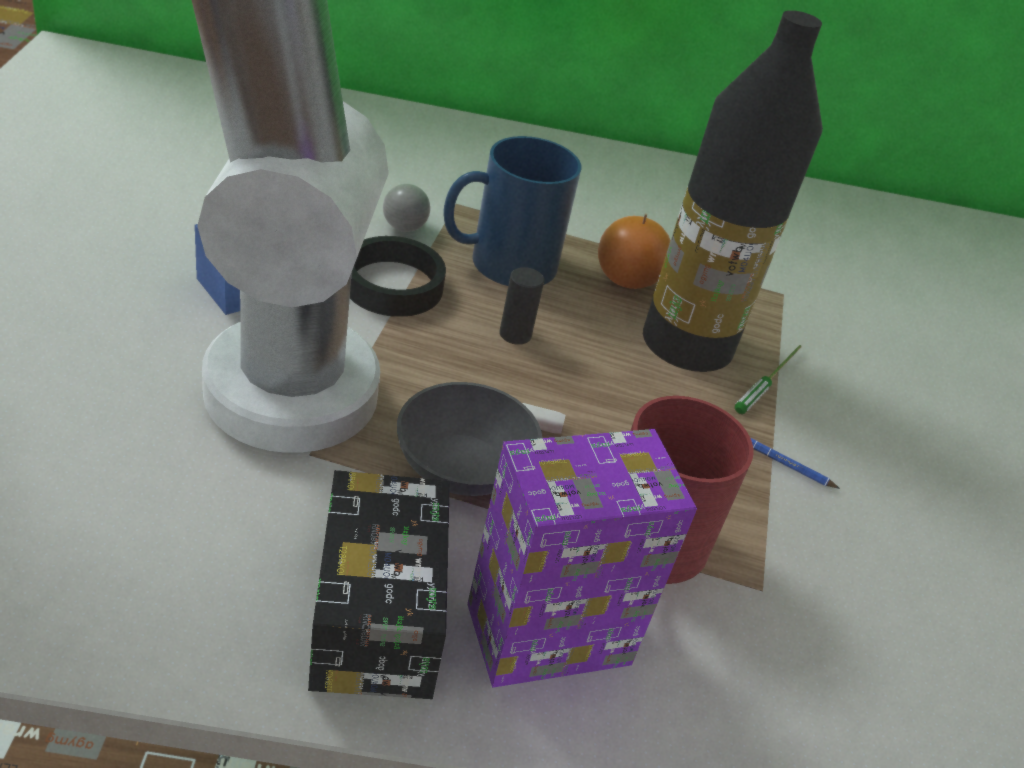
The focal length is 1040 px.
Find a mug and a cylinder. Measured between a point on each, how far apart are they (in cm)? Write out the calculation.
Mug: at (519, 207), depth ≈ 94.0 cm
Cylinder: at (521, 305), depth ≈ 90.1 cm
Difference in the image plane ≈ 9.1 cm
Depth difference = 94.0 − 90.1 = 3.9 cm
Straight-line distance = √(difference in the image plane² + depth difference²) = √(9.1² + 3.9²) = 9.9 cm
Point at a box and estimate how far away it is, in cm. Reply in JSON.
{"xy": [575, 553], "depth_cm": 58.8}
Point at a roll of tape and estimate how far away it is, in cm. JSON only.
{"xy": [398, 297], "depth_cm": 91.8}
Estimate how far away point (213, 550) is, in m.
0.71
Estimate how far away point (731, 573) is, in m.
0.77
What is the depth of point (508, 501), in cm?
60.5
